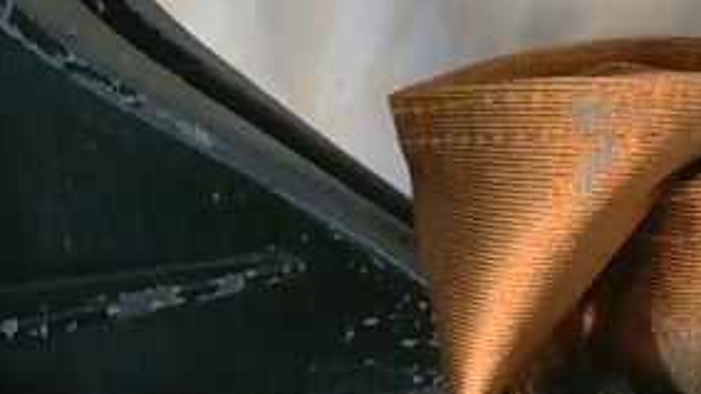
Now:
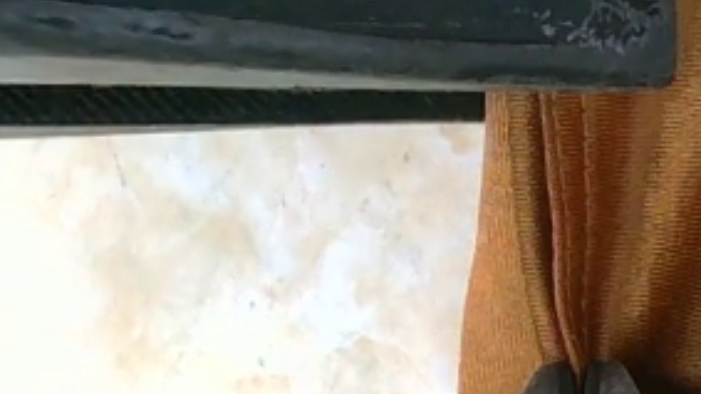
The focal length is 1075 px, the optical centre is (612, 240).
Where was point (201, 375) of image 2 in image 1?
out of view
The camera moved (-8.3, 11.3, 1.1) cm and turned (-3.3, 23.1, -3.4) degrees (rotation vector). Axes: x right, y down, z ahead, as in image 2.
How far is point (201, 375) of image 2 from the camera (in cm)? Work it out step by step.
Match in image 1: out of view, so can't triangulate
Depth ~ 18.6 cm
